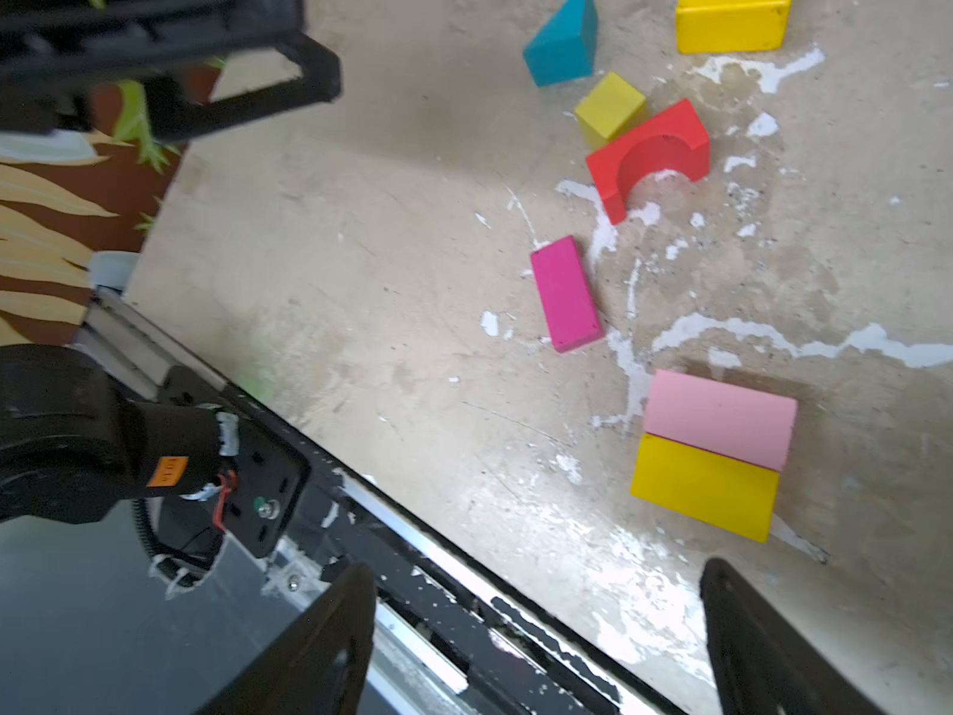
- Hey, if someone wanted to slide the red wooden arch block seen at x=669, y=142 so it lines up with the gripper, would they push it right or left in the photo?
(A) left
(B) right
- A
- Which lateral direction decreases the gripper's distance from the plain yellow cube seen at x=716, y=25?
(A) left
(B) right
- B
- To get the plain yellow cube seen at x=716, y=25 onto the red wooden arch block seen at x=669, y=142, is the required image direction down or up?
(A) down
(B) up
- A
- Moving 12 cm along the pointing direction, do the gripper's fingertips overshoot the plain yellow cube seen at x=716, y=25?
(A) Yes
(B) No
- B
